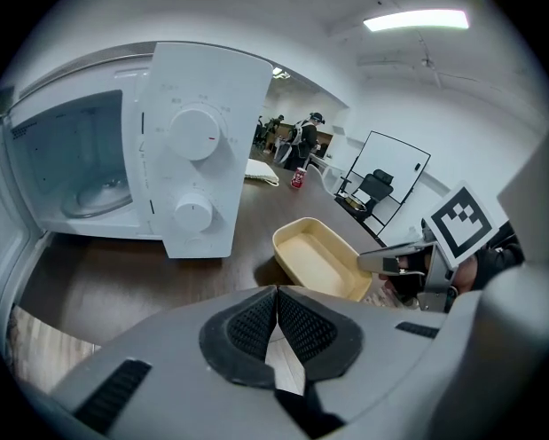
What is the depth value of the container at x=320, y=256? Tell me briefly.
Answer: Depth: 25.0 centimeters.
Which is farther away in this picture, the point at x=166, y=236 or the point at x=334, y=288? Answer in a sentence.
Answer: It would be the point at x=334, y=288.
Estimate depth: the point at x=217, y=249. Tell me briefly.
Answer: 18.6 centimeters from the camera.
